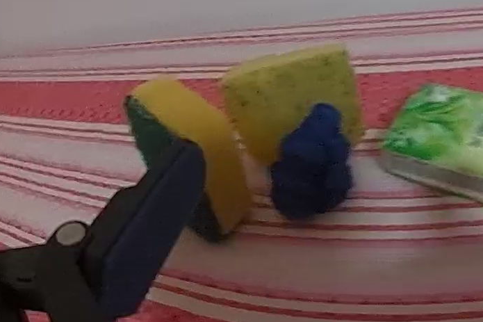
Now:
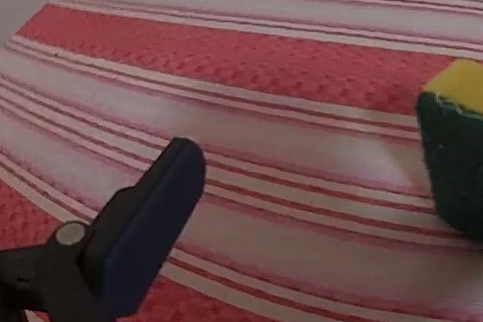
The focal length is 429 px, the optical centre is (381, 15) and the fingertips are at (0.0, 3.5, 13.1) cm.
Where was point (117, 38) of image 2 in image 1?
[43, 99]
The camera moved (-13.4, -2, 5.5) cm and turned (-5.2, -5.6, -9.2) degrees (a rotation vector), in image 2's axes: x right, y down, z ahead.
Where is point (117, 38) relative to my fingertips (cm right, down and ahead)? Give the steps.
In image 1: (43, 99)
Lens distortion: too large to triangulate
Depth ≈ 27.4 cm
Right of the camera ≈ -19.6 cm
Down from the camera ≈ 1.7 cm
Offset = (right, down, depth) - fingertips = (-19.6, 1.7, 27.4) - (0.0, 3.5, 13.1) = (-19.6, -1.8, 14.3) cm
Is that point where the fingertips would close? no
